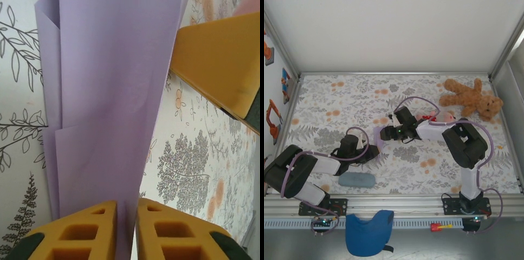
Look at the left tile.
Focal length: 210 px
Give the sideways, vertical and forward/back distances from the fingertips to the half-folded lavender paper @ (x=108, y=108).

0.8 cm left, 4.0 cm up, 1.9 cm forward

